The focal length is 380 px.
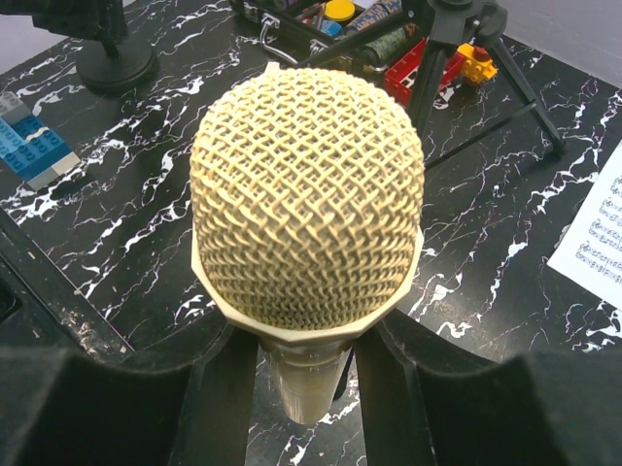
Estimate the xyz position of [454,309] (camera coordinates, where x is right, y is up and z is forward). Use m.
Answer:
(0.151, -0.077, 0.402)

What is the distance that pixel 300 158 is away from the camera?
0.211 feet

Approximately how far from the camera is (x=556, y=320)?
39.6 cm

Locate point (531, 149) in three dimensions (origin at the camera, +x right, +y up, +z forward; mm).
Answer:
(292, 116, 503)

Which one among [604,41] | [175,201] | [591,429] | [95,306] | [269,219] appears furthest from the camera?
[604,41]

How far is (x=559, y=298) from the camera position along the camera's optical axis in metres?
0.408

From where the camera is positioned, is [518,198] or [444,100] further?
[444,100]

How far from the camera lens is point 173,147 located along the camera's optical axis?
0.502 m

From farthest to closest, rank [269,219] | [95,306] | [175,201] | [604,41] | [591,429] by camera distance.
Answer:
[604,41], [175,201], [95,306], [269,219], [591,429]

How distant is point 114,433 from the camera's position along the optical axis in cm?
4.3

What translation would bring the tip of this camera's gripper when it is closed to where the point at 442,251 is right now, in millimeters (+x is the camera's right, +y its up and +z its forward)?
(151, 3, 284)

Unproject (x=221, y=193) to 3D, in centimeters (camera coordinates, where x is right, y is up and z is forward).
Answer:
(-1.6, 0.8, 6.6)

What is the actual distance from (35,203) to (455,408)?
548 mm

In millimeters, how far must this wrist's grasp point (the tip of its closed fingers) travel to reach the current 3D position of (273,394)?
253

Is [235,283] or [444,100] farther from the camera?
[444,100]

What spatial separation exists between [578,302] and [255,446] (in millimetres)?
365

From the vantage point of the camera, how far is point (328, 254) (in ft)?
0.218

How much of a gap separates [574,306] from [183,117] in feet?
1.746

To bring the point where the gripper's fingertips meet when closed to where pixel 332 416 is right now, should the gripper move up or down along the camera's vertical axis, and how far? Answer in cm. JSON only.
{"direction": "down", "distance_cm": 14.7}

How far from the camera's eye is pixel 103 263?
0.425 meters

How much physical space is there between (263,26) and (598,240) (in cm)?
53.6

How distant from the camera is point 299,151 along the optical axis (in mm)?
65

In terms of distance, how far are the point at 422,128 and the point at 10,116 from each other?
0.514 m

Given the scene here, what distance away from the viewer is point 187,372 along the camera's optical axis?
0.060 metres

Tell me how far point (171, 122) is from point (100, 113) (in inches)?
4.15

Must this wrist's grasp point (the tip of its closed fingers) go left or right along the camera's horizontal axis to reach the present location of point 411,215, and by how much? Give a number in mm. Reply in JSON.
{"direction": "right", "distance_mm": 21}
